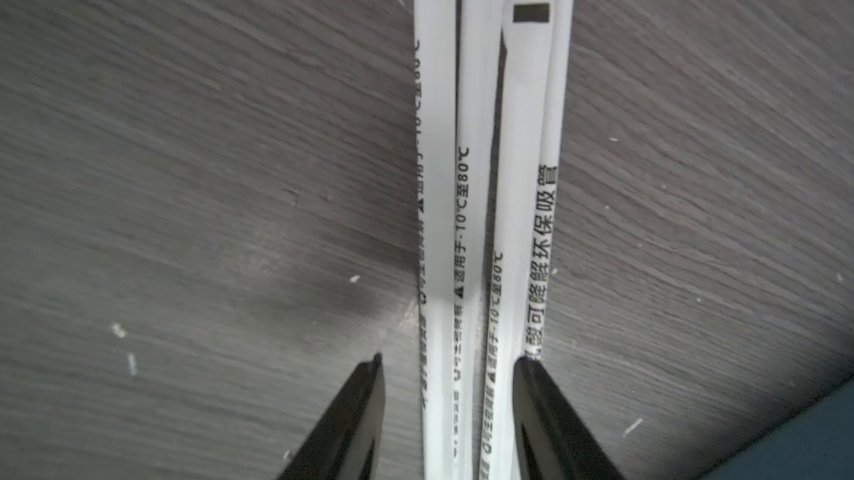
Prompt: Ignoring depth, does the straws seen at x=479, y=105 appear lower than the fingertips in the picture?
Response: No.

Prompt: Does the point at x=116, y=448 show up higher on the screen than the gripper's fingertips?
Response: No.

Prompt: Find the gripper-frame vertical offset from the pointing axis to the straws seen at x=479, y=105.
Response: Estimate: 6.3 centimeters up.

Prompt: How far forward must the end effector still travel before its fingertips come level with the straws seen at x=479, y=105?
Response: 3.7 centimeters along the approach axis.

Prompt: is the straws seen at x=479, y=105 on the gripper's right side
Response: yes

